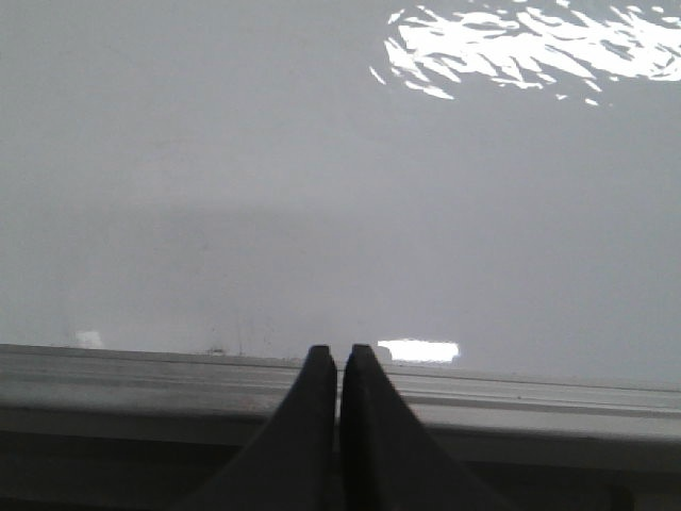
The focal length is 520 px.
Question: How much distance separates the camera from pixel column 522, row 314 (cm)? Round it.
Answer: 17 cm.

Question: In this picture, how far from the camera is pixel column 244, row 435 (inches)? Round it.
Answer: 6 in.

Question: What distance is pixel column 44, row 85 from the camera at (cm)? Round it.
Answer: 18 cm.

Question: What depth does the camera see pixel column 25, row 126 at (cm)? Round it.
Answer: 18 cm.

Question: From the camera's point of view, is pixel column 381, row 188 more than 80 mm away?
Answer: Yep.

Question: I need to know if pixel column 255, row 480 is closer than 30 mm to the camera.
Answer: Nope.

